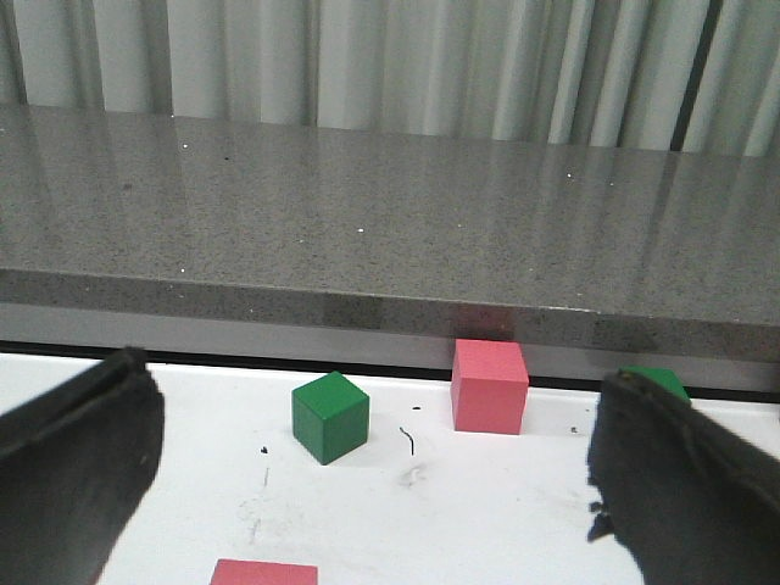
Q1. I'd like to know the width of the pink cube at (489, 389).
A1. 0.068 m

